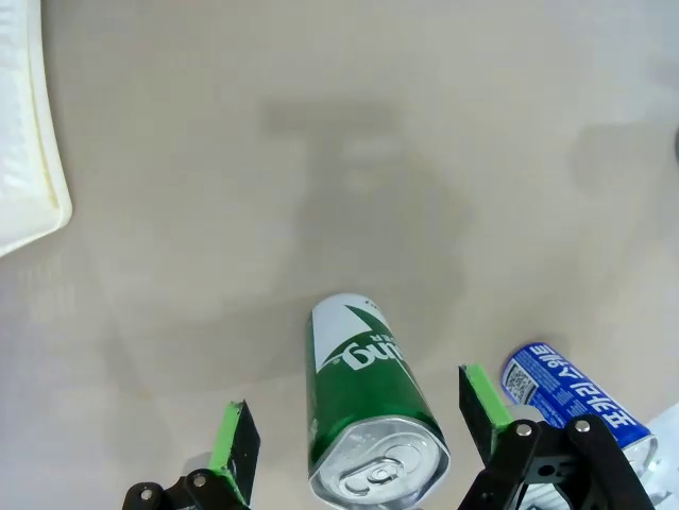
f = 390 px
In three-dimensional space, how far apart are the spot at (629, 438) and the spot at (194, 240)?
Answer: 11.1 inches
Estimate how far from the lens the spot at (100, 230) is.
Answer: 7.9 inches
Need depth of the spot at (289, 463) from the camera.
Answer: 10.3 inches
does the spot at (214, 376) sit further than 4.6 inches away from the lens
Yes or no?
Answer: yes
